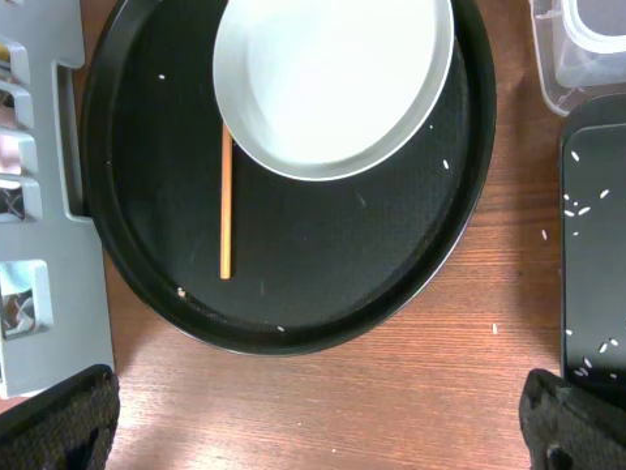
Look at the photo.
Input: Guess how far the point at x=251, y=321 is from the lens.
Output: about 14.2 inches
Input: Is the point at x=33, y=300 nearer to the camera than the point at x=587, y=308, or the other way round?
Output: the point at x=587, y=308
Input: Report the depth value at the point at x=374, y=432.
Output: about 12.9 inches
